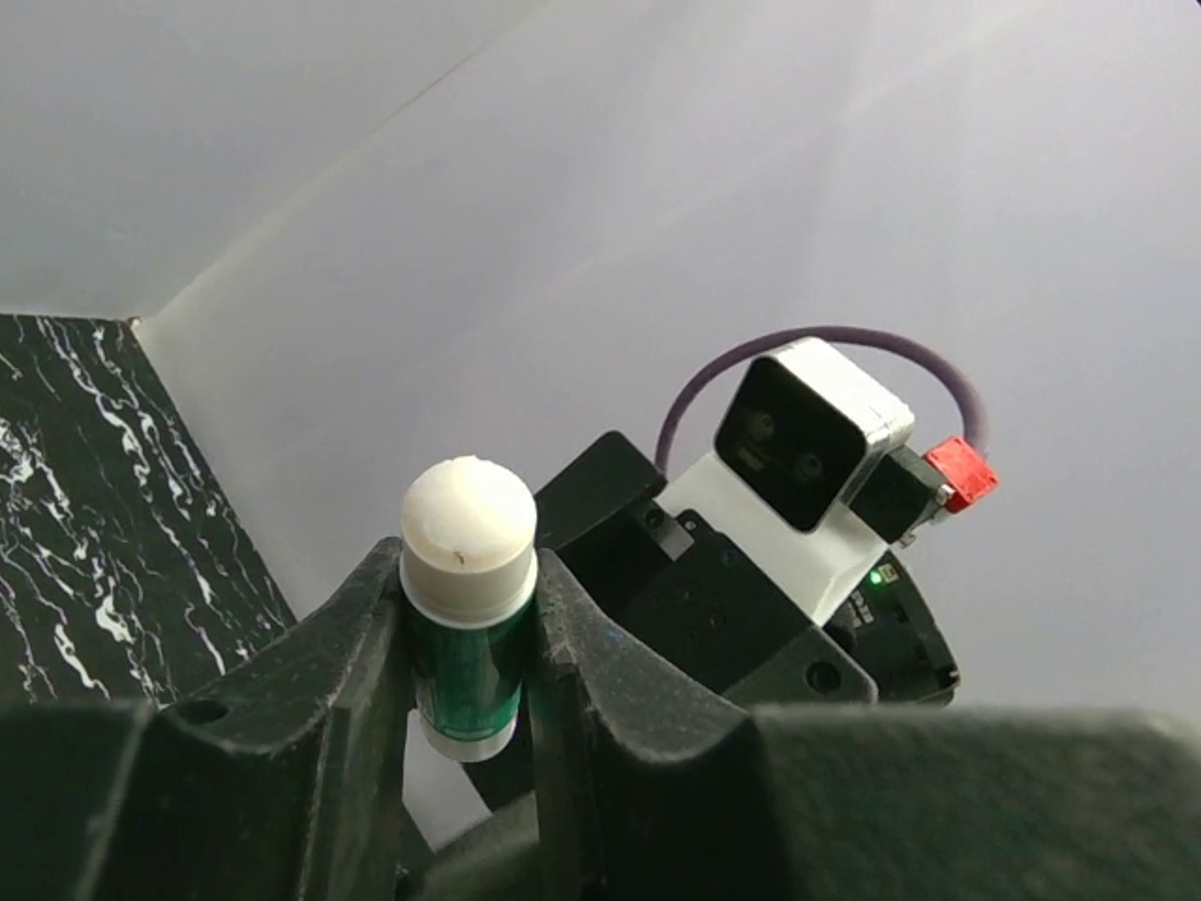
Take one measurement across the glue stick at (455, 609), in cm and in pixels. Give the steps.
Actual span ≈ 1.6 cm
Endpoints: (411, 609), (528, 609)
Span in pixels = 528 - 411 = 117 px
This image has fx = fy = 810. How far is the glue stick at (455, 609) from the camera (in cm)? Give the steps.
Distance = focal length · actual span / span in pixels = 810 · 1.6 / 117 = 11.1 cm
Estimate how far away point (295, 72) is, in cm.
67.4
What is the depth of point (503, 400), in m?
0.834
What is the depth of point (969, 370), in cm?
69.9
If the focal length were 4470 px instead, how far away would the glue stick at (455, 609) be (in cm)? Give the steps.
Distance = focal length · actual span / span in pixels = 4470 · 1.6 / 117 = 61.1 cm
